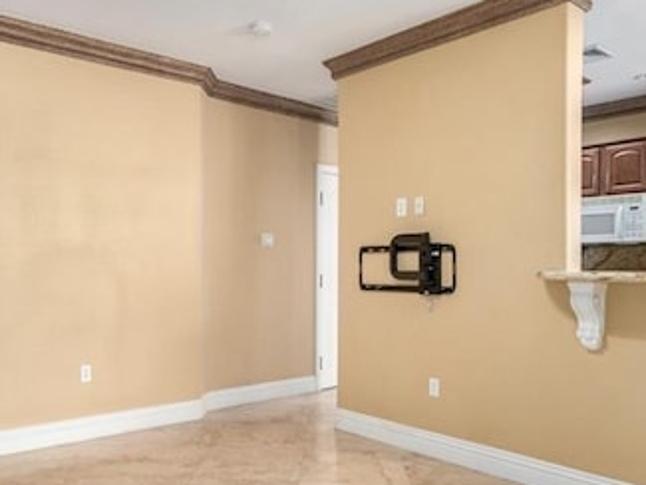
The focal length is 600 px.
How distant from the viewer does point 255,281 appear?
517 cm

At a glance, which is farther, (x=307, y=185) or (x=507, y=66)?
(x=307, y=185)

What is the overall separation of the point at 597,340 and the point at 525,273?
51 cm

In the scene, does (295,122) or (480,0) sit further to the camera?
(295,122)

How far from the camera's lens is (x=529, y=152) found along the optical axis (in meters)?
3.40

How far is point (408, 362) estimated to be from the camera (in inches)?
155

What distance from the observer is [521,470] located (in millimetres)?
3344

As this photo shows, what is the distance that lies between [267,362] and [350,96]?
2399mm

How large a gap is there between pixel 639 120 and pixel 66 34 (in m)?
4.77

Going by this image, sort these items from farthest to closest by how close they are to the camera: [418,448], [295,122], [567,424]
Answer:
[295,122] > [418,448] > [567,424]

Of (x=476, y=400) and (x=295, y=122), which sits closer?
(x=476, y=400)

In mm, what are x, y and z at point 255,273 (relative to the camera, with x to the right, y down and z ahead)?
(-608, 274, 5178)

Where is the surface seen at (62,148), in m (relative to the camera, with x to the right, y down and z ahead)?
(-1.73, -0.62, 3.82)

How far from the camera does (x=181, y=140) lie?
4.49 metres

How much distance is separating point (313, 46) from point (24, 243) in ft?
7.57

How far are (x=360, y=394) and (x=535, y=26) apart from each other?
254 centimetres

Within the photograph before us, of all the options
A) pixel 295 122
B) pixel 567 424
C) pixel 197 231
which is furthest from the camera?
pixel 295 122

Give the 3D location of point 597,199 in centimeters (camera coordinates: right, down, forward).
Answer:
(238, -37, 552)

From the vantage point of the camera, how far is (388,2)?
3.47 m

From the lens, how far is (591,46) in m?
4.23

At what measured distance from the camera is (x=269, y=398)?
5.23 metres

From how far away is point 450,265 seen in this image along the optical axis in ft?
12.2

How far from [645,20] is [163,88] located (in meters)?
3.16
